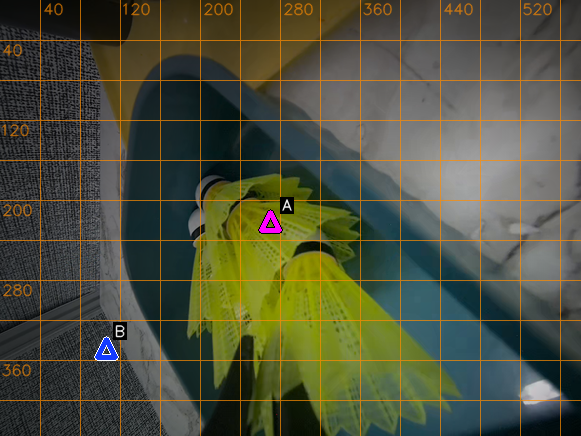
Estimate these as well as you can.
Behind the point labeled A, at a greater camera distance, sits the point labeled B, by 41.3 cm.
